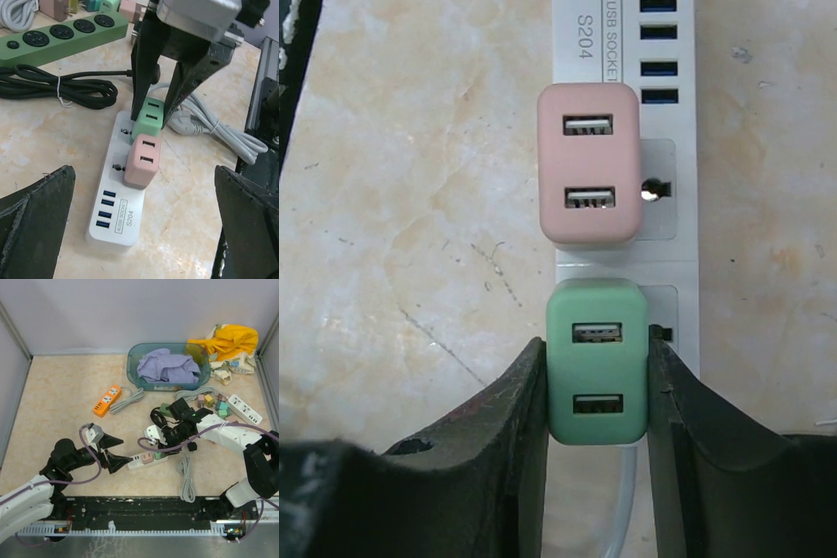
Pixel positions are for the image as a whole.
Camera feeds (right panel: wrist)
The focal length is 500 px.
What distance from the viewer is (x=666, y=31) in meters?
0.164

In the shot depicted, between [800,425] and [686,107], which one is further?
[800,425]

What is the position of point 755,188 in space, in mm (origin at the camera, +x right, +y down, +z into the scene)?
(80, -37, 197)

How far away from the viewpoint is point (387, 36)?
20.8 cm

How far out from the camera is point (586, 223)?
0.404 ft

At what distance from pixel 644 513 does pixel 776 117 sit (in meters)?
0.175

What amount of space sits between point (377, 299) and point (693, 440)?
0.169 m

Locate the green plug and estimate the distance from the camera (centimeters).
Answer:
[597, 362], 12.3 centimeters

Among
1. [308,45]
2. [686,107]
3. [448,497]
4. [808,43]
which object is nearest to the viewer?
[448,497]

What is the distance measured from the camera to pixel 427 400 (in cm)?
21.7

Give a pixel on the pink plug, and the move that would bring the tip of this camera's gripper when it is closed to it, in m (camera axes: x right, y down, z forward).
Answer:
[590,163], offset (-0.006, -0.050, -0.025)

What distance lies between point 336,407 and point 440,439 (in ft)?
0.532

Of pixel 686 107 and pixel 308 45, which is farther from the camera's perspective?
pixel 308 45

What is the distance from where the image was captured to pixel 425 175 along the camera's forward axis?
0.210 metres

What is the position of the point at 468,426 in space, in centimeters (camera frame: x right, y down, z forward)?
(-1.5, 2.5, 8.6)

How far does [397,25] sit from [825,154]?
0.180 m

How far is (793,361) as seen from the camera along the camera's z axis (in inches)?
7.87

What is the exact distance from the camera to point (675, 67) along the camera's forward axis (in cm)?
16.4

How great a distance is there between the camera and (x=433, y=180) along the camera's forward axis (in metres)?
0.210
